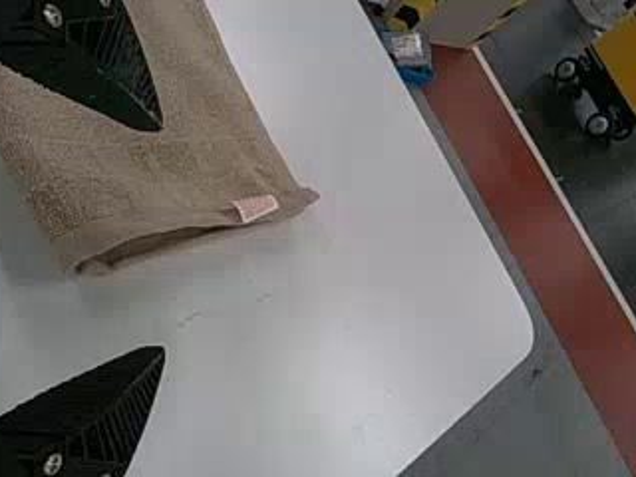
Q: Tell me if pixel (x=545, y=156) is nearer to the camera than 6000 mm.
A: yes
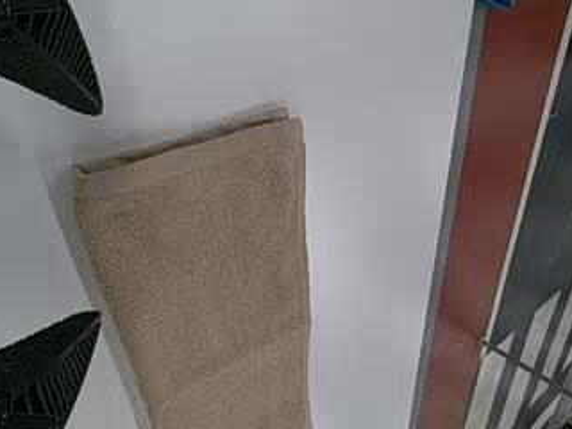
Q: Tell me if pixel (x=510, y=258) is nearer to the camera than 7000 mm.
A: yes
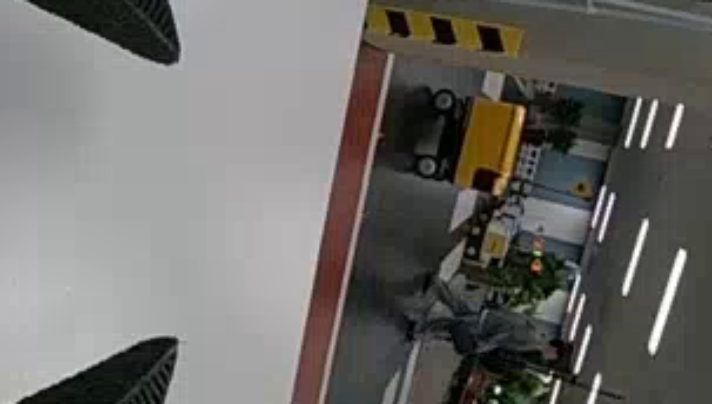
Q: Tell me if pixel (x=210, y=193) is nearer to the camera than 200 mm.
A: no
